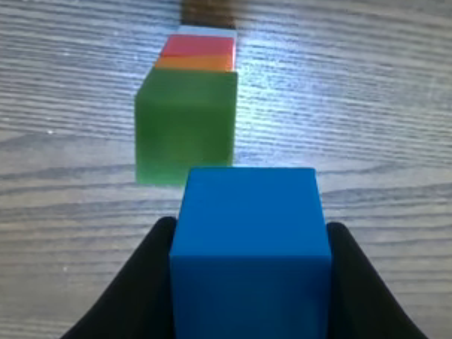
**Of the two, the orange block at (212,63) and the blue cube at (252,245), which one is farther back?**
orange block

